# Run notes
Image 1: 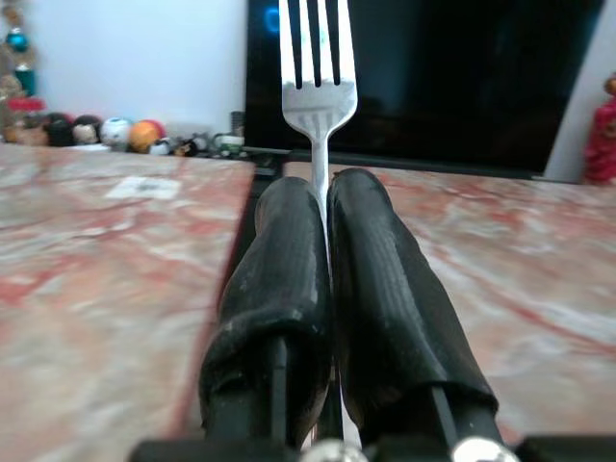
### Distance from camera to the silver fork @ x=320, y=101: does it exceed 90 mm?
Yes

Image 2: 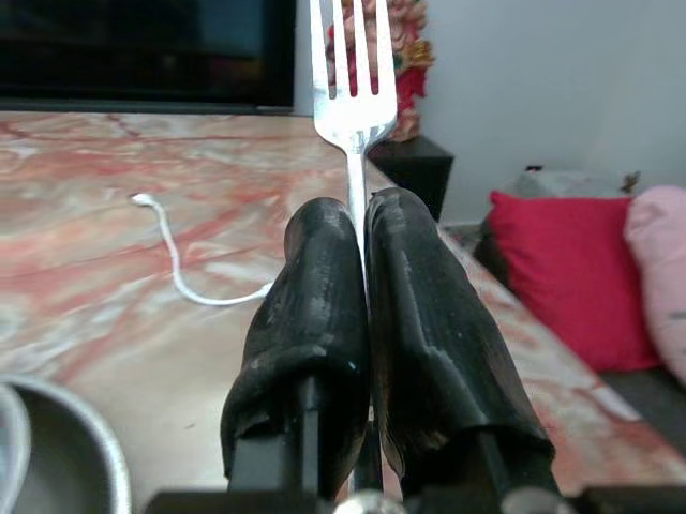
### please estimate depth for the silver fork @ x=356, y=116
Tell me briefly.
121 mm, roughly.

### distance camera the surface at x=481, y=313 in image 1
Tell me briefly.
Somewhere near 377 mm.

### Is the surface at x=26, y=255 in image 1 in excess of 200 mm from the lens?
Yes

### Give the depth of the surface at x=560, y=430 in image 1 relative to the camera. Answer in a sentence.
The surface at x=560, y=430 in image 1 sits about 261 mm away.

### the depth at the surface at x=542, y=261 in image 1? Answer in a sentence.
It's 497 mm away.

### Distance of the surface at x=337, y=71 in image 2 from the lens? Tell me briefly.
126 mm from the camera.

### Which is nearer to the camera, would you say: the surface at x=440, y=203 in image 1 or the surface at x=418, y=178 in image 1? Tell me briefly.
Closer: the surface at x=440, y=203 in image 1

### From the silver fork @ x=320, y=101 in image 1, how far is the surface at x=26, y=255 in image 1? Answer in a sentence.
I get 434 mm.

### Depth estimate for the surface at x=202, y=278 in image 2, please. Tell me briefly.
Roughly 362 mm.

